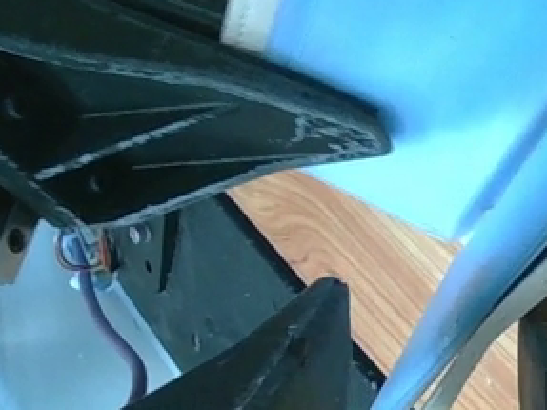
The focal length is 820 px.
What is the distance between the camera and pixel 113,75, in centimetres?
18.6
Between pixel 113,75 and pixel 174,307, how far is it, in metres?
0.234
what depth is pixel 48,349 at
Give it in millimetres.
654
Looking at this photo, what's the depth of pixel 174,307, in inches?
16.0
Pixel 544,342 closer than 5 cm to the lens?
No
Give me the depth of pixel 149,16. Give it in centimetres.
18.1
